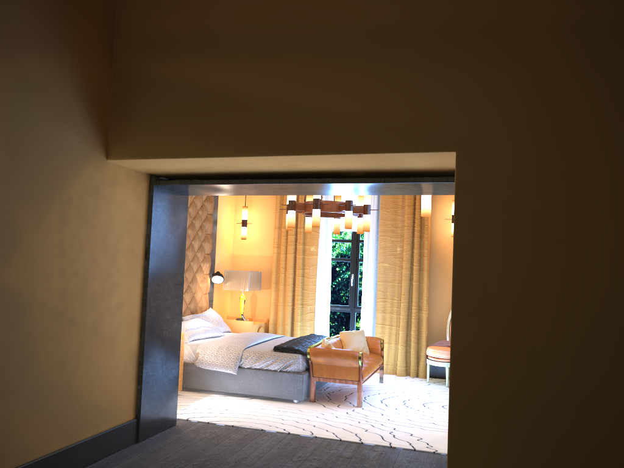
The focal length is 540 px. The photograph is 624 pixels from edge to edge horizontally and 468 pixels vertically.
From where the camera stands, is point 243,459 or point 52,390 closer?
point 52,390

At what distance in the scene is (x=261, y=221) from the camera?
8.78 m

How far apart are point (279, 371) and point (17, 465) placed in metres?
3.05

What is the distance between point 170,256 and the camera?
4773 mm

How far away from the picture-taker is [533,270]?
10.2ft

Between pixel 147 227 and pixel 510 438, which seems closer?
pixel 510 438

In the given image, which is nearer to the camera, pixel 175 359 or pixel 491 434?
pixel 491 434

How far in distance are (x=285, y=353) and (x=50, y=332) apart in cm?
296

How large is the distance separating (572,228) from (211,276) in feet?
19.3

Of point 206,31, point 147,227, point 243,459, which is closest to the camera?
point 206,31

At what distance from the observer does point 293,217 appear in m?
6.23

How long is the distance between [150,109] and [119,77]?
0.38 meters

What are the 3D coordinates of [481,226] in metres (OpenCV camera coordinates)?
(1.00, -0.11, 3.19)

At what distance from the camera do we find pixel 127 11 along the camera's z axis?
401 cm

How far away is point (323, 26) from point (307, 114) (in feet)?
1.95

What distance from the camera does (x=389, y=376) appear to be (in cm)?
770

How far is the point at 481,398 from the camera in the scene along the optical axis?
10.3 ft

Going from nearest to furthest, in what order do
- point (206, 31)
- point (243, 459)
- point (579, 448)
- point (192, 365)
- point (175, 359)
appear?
point (579, 448), point (206, 31), point (243, 459), point (175, 359), point (192, 365)

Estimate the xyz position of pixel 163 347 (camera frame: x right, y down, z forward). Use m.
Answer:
(-1.29, 0.88, 4.70)

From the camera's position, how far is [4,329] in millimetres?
3142

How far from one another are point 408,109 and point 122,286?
98.9 inches

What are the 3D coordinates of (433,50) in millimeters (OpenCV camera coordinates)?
(751, -1206, 3339)

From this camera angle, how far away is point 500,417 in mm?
3096
